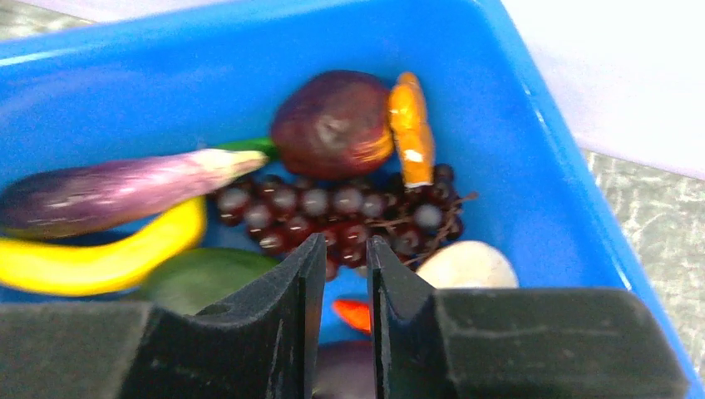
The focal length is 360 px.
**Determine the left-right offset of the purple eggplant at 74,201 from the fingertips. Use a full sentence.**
The left-right offset of the purple eggplant at 74,201 with respect to the end effector is 16.5 cm to the left.

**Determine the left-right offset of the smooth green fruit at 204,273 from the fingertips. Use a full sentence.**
The left-right offset of the smooth green fruit at 204,273 with respect to the end effector is 8.7 cm to the left.

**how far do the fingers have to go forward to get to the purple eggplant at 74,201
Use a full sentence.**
Measured along the approach axis, the fingertips are short of the purple eggplant at 74,201 by 5.4 cm.

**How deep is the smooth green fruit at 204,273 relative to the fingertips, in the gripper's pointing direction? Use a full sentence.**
Looking down the gripper's axis, the fingertips are behind the smooth green fruit at 204,273 by 2.1 cm.

